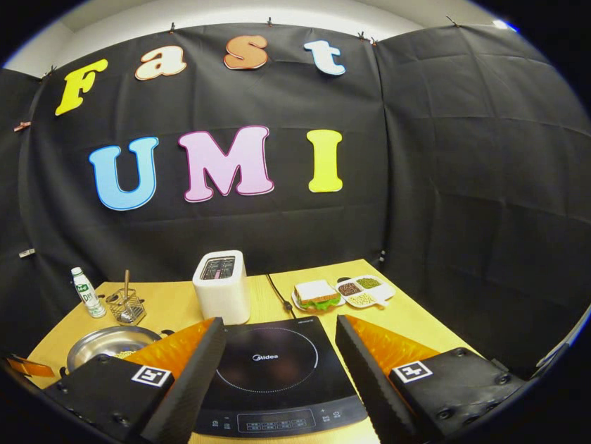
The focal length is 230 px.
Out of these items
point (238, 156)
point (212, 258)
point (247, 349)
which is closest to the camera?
point (247, 349)

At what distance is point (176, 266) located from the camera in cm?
86.4

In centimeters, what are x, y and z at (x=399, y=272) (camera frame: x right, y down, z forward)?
(54.0, 29.1, 105.3)

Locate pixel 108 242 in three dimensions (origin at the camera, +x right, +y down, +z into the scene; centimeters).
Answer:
(-81.5, 10.8, 74.1)

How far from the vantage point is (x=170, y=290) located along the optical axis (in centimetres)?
73.3

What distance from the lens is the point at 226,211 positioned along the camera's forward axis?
88.9 cm

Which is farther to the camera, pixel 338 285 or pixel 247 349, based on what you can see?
pixel 338 285

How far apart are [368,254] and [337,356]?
0.84 meters

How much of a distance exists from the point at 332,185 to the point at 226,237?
0.53m

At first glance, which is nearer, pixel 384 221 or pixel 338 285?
pixel 338 285

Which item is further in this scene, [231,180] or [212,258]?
[231,180]

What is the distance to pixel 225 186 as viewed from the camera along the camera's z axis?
0.86 m

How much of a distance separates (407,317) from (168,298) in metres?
0.77

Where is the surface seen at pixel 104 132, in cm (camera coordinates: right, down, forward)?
(-81.2, -43.9, 63.4)

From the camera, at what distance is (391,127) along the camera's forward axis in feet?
3.26

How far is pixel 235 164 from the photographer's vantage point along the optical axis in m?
0.86

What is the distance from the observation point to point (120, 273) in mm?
775

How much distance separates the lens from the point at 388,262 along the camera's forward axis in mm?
1126

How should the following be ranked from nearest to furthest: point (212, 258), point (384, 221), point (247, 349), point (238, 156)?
point (247, 349) < point (212, 258) < point (238, 156) < point (384, 221)

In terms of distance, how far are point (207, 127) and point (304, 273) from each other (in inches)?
29.79

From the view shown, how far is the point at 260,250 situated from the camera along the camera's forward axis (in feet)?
3.16

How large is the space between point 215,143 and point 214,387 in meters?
0.89

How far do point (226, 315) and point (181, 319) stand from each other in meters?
0.17
